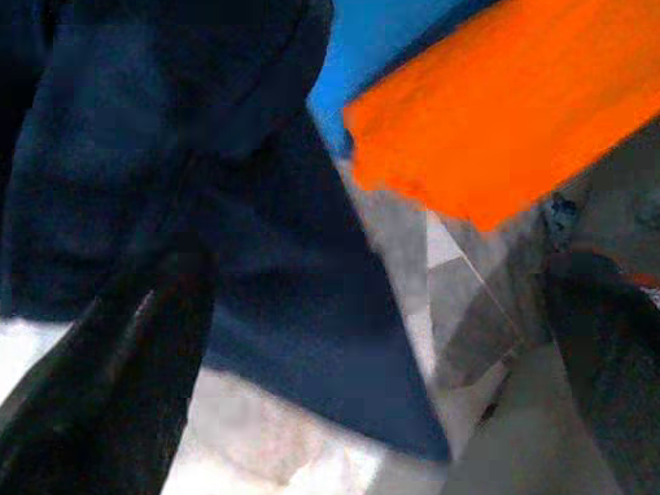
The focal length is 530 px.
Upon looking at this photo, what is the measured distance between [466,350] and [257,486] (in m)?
0.440

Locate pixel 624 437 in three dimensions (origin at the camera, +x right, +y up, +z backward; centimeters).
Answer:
(4.3, -2.8, -7.5)

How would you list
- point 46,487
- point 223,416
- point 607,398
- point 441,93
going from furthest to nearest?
point 223,416, point 441,93, point 607,398, point 46,487

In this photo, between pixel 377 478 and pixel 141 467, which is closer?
pixel 141 467

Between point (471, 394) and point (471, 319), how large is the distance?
0.456 ft

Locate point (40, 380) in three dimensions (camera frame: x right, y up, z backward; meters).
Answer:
(-0.035, -0.016, -0.063)

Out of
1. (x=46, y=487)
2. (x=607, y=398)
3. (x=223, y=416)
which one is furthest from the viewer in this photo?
(x=223, y=416)

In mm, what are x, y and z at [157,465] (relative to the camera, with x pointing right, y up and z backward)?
(-25, -32, -77)

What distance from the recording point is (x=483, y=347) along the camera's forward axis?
97.7 centimetres

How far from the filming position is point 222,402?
77.6 cm

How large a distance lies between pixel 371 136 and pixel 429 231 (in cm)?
40.3

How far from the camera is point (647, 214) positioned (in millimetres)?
931

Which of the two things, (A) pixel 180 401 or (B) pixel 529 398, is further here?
(B) pixel 529 398

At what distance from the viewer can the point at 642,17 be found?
0.484 meters

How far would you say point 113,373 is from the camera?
6.4 cm

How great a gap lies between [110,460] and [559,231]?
1187 mm

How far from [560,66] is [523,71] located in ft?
0.133

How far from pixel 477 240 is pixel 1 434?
1.049 m

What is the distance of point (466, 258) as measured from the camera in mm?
1024

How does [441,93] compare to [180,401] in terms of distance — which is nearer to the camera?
[180,401]

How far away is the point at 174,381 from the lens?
8.1cm

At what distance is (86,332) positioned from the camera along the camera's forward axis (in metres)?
0.069

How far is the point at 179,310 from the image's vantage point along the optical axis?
8.2cm
